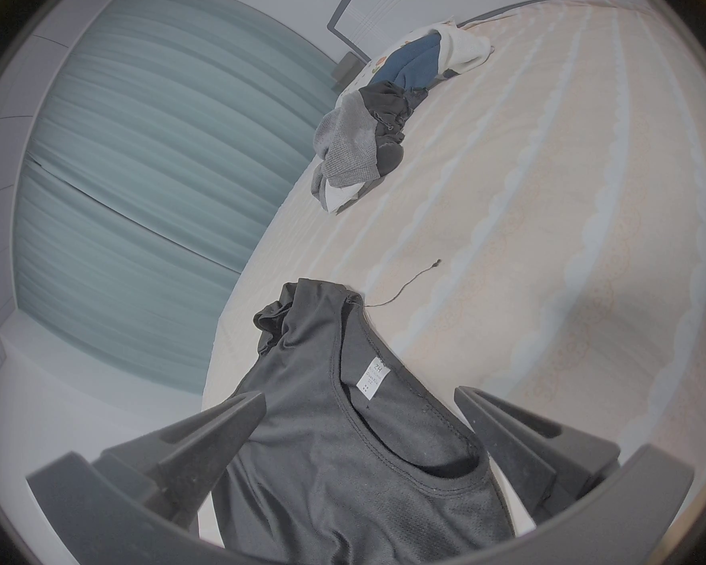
### Could you check if pixel x=334, y=450 is closer to the camera than 28 centimeters?
yes

### Could you check if pixel x=456, y=269 is closer to the camera than 9 centimeters?
no

### Could you check if pixel x=394, y=471 is closer to the camera than 30 centimeters?
yes

### Could you check if pixel x=199, y=167 is closer to the camera than 80 centimeters?
no

### Could you check if pixel x=190, y=305 is closer to the camera than 90 centimeters?
no

